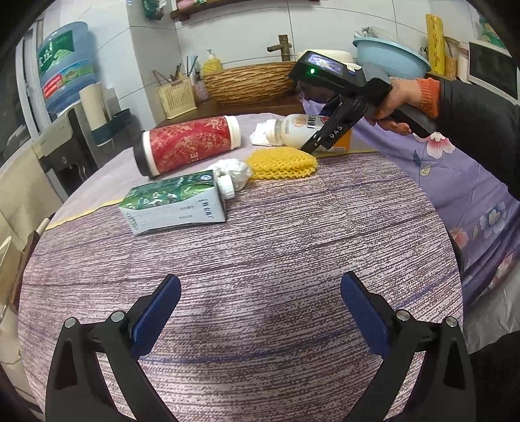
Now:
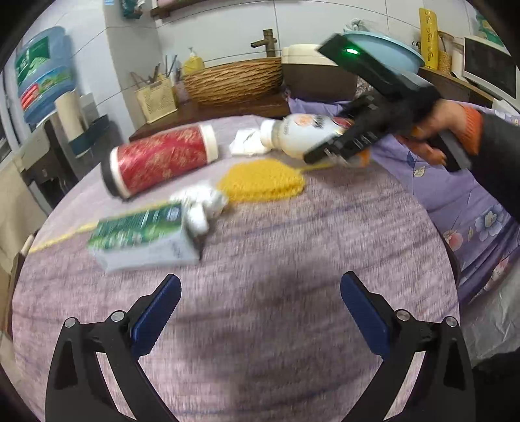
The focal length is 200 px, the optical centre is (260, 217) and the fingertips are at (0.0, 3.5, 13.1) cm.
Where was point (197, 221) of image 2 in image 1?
[226, 187]
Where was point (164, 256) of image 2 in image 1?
[194, 216]
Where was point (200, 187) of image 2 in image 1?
[229, 160]
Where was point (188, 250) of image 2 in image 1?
[217, 209]
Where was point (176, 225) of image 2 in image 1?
[208, 187]
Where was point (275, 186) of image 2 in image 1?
[291, 165]
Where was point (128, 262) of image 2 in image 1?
[158, 223]
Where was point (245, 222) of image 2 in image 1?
[265, 194]
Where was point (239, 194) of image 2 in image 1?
[260, 172]
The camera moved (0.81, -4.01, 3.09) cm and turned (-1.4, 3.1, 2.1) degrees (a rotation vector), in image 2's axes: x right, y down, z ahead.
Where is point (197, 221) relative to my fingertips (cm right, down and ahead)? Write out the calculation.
Same point in image 1: (226, 187)
Lens distortion: small
Corrected for the turn = (226, 187) rotated by (1.4, -3.1, -2.1) degrees = (213, 183)
Shift in y = 183 - 221 = -38 px
Pixels from centre = 183 - 217 = -34 px
Depth = (focal length · move down - pixels from centre · move ahead) / shift = (200 · (-4.01) - (-34) · 3.09) / (-38) = (-802 - (-105.06)) / (-38) = -696.94 / (-38) = 18.3 cm
Right of the camera ≈ -6.0 cm
Down from the camera ≈ 0.4 cm
From the fingertips = (right, down, depth) - fingertips = (-6.0, 0.4, 18.3) - (0.0, 3.5, 13.1) = (-6.0, -3.1, 5.2) cm
Between the fingers? no
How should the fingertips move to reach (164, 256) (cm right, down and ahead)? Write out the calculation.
Same point in image 1: (194, 216)
Lens distortion: too large to triangulate
Depth by eye ≈ 16.5 cm
Right of the camera ≈ -8.8 cm
Down from the camera ≈ 3.6 cm
From the fingertips = (right, down, depth) - fingertips = (-8.8, 3.6, 16.5) - (0.0, 3.5, 13.1) = (-8.8, 0.1, 3.4) cm
Between the fingers? no
